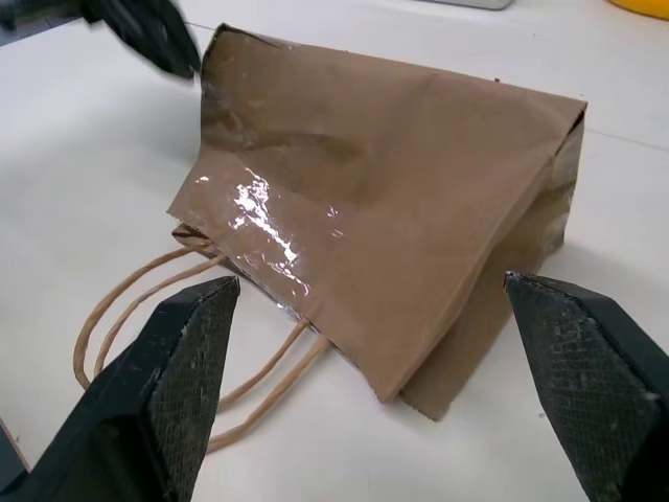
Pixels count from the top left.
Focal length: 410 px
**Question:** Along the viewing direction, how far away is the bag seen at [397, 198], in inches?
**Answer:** ~7.9 inches

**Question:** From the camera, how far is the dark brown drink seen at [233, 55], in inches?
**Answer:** I can't spot any dark brown drink.

